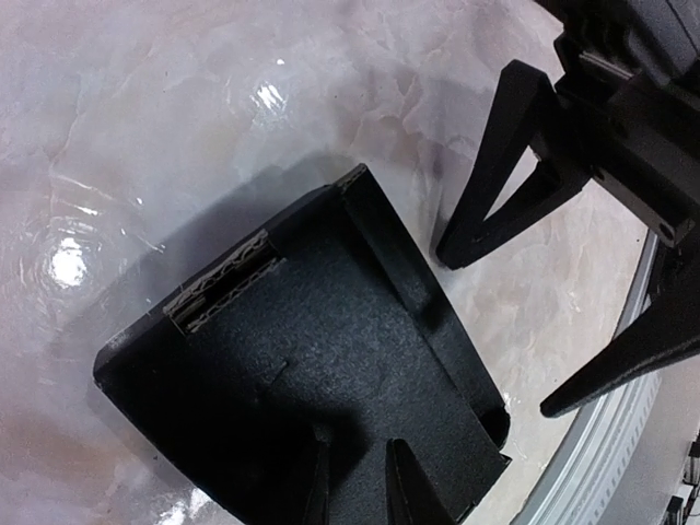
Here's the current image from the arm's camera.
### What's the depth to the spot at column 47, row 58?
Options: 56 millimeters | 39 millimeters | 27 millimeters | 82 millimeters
82 millimeters

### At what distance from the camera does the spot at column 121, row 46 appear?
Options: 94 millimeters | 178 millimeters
94 millimeters

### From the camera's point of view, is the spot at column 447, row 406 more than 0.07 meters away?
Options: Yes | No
Yes

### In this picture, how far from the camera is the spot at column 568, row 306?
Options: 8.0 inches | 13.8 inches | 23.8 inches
8.0 inches

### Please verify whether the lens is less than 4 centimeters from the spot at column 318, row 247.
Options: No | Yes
No

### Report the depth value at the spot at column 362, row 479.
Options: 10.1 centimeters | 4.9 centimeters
10.1 centimeters

